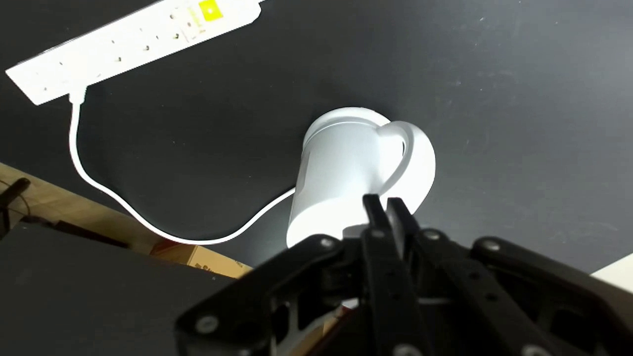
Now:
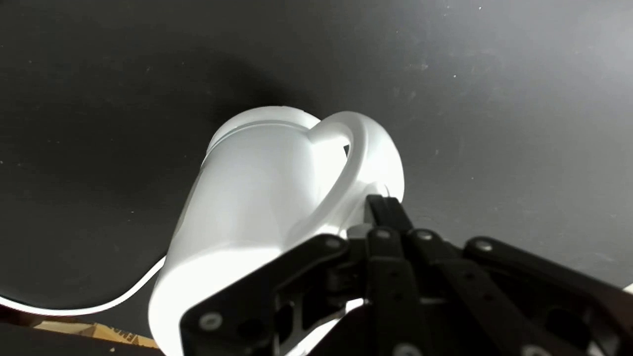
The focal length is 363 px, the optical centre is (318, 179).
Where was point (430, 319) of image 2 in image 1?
on the gripper
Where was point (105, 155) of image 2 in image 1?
[238, 138]
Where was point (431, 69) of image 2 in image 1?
[463, 85]
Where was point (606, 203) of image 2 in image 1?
[608, 184]
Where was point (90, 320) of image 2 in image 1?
[210, 248]
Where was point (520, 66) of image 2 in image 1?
[531, 83]
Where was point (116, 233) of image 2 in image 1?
[238, 189]
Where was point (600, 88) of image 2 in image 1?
[596, 98]
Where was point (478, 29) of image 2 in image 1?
[499, 58]
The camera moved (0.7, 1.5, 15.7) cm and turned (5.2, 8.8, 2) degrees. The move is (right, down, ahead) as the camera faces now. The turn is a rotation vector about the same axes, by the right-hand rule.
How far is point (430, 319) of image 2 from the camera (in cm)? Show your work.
Same point in image 1: it moves with the camera, so can't triangulate
Estimated depth ≈ 9.0 cm
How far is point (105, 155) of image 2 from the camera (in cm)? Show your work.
Same point in image 1: (238, 138)
Lens distortion: small
Without the rotation = (238, 138) rotated by (-5.2, -8.8, -2) degrees = (177, 174)
Shift in x = 177 - 105 = 72 px
Pixels from centre = 177 - 318 = -141 px
Depth = (focal length * move right - pixels from centre * move ahead) / shift = (363 * 0.7 - (-141) * 15.7) / 72 = (254.1 - (-2213.7)) / 72 = 2467.8 / 72 = 34.3 cm
